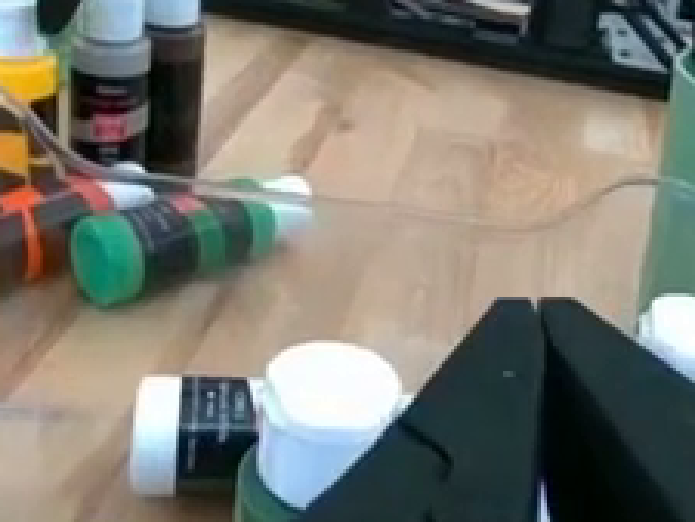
The estimated depth of the point at (406, 511) from the camera is 2.5 inches.
The estimated depth of the point at (458, 63) from the camera is 27.5 inches.
The estimated depth of the point at (100, 26) from the camera is 16.6 inches.
The estimated depth of the point at (291, 128) from the camera is 22.3 inches.
